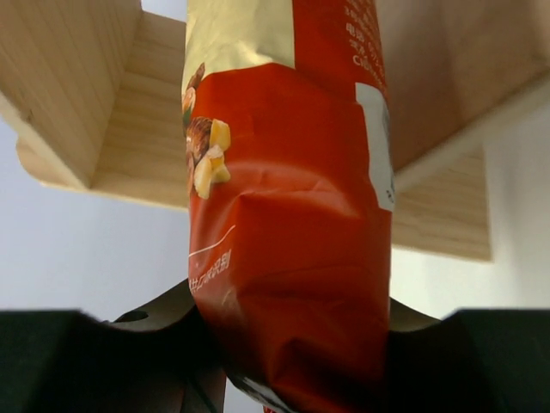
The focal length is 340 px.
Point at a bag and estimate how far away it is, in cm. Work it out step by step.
Position in the image: (285, 94)
Edge pixels: (189, 209), (393, 201)
Size in the image = √((393 - 189)² + (209 - 201)²) = 204 px
True size ≈ 4.9 cm
Distance from the camera = focal length × true size / size in the image = 340 × 4.9 / 204 = 8.2 cm
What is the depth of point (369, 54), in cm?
9.0
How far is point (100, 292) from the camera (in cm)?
64.3
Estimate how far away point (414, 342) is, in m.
0.043
